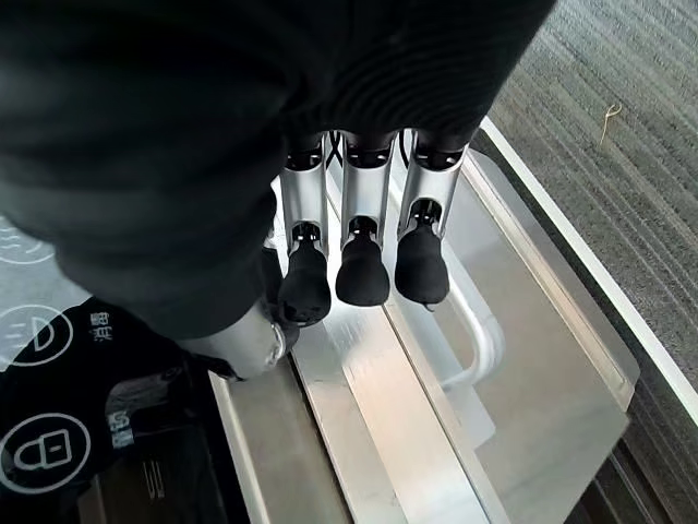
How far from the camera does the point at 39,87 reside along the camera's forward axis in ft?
0.118

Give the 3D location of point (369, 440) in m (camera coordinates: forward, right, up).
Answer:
(0.141, 0.016, -0.064)

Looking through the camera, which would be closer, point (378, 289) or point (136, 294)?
point (136, 294)

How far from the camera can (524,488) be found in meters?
0.173

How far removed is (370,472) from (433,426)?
1.29 inches

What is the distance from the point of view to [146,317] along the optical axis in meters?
0.074

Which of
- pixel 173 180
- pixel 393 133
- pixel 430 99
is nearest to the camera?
pixel 173 180

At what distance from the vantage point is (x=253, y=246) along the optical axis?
68 mm

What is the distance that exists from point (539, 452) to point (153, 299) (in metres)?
0.207

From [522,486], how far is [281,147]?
0.198m

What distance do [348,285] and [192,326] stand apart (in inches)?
2.57

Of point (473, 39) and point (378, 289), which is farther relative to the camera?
point (378, 289)

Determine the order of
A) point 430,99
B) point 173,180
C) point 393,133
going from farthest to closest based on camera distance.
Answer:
point 393,133, point 430,99, point 173,180

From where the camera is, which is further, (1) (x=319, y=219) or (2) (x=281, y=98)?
(1) (x=319, y=219)

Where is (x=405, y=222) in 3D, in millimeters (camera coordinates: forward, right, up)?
(138, 30, 24)

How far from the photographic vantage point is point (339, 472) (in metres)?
0.134

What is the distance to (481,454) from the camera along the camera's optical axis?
0.570 ft

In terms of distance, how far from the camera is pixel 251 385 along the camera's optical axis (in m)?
0.139

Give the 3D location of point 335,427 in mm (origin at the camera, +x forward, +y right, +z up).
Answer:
(140, 2, -59)

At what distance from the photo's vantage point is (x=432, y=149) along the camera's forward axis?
0.113 meters

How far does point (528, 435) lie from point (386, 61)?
202 mm

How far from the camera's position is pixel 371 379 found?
147 mm

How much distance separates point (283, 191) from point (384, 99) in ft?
0.237
